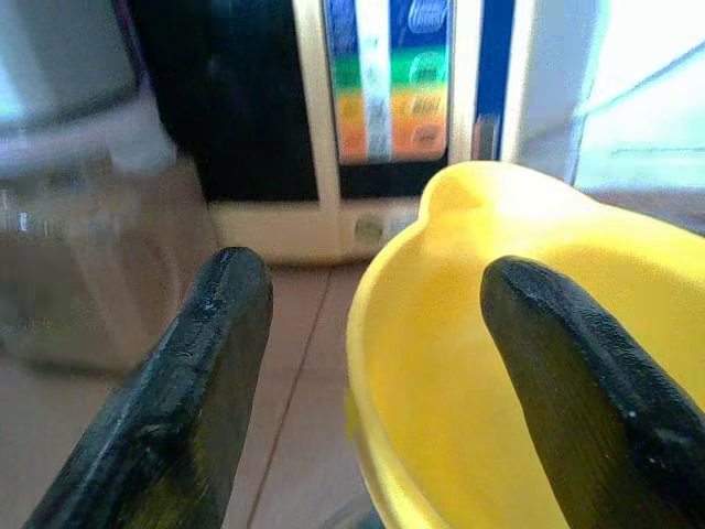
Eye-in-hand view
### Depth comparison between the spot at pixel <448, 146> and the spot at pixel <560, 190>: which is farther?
the spot at pixel <448, 146>

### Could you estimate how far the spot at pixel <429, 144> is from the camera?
27.6 centimeters

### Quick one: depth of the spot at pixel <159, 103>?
28.2 centimeters

